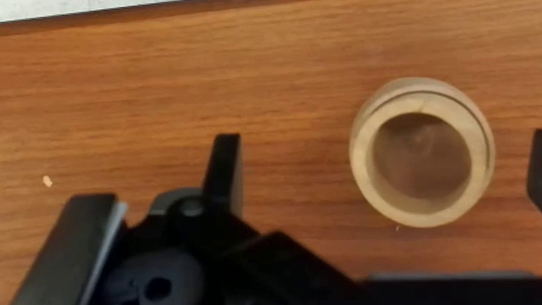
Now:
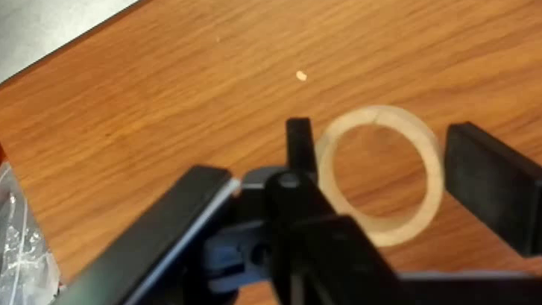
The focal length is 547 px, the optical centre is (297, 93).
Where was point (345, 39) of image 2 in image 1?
[99, 165]
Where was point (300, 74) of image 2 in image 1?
[47, 180]
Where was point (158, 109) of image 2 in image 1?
out of view
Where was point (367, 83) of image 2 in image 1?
hidden
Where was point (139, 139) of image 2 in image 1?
out of view
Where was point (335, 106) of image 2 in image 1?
hidden
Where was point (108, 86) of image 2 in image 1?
out of view
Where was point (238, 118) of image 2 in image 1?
out of view
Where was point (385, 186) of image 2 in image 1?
out of view
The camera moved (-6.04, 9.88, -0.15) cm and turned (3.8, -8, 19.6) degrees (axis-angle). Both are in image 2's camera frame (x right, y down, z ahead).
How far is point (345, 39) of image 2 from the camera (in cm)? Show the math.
Same point in image 1: (99, 165)
Lens distortion: small
Without the rotation = (99, 165) rotated by (-3.8, 8, -19.6) degrees = (219, 247)
Shift in y = 247 − 39 = 208 px
Pixels from centre = 247 − 93 = 154 px
Depth = (focal length × move down − pixels from centre × move ahead) / shift = (547 × 9.88 − 154 × (-0.15)) / 208 = (5404.36 − (-23.1)) / 208 = 5427.46 / 208 = 26.1 cm
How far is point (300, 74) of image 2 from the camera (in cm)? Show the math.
Same point in image 1: (47, 180)
Lens distortion: small
Without the rotation = (47, 180) rotated by (-3.8, 8, -19.6) degrees = (177, 276)
Shift in y = 276 − 74 = 202 px
Pixels from centre = 276 − 93 = 183 px
Depth = (focal length × move down − pixels from centre × move ahead) / shift = (547 × 9.88 − 183 × (-0.15)) / 202 = (5404.36 − (-27.45)) / 202 = 5431.81 / 202 = 26.9 cm
